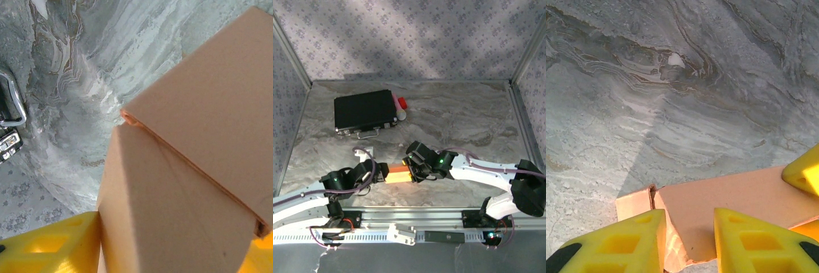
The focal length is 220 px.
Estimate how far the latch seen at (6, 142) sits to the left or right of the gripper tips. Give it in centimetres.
left: 24.1 centimetres
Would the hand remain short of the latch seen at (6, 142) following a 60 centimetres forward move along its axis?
no
